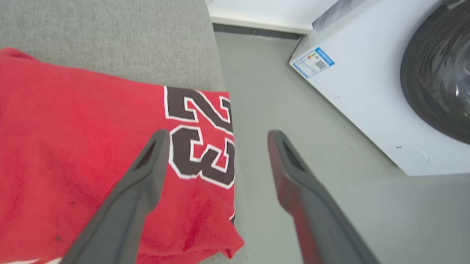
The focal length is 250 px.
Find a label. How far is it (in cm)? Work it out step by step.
Position in the image: (316, 61)
Edge pixels: (300, 72), (326, 54)
Span in pixels = √((326 - 300)² + (72 - 54)²) = 32 px
True span ≈ 9.8 cm
Distance = focal length · true span / span in pixels = 250 · 9.8 / 32 = 76.6 cm
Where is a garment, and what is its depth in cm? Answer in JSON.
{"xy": [19, 183], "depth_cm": 15.3}
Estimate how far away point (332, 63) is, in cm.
73.1
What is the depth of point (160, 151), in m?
0.10
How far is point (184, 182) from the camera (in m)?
0.20
